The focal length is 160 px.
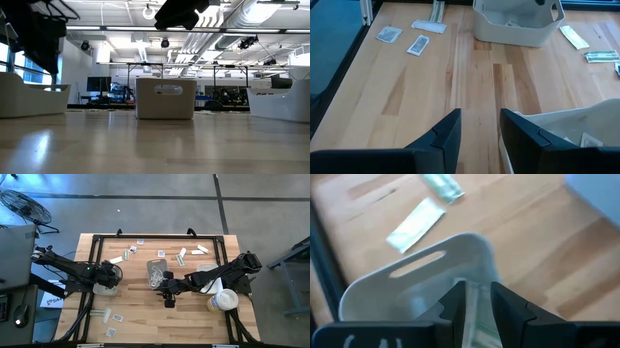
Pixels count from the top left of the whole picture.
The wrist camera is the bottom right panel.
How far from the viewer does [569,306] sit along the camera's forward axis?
200mm

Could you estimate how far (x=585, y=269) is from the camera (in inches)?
8.31

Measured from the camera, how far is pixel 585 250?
21.7cm

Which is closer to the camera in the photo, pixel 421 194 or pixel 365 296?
pixel 365 296

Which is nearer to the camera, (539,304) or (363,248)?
(539,304)

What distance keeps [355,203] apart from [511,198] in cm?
24.3

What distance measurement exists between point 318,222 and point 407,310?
195mm

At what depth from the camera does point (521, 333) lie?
2.48 inches

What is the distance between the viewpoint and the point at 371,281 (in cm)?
15.8

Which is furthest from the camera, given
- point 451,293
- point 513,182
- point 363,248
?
point 513,182

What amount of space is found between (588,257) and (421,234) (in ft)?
0.774

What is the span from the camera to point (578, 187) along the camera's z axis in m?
0.233

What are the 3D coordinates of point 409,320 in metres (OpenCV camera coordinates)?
(-0.069, 0.072, 0.193)

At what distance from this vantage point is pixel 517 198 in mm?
239

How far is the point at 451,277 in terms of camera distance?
8.03 inches

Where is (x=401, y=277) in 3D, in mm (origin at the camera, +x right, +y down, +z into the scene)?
(-78, 19, 189)

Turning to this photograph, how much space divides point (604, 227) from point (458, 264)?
0.219 m
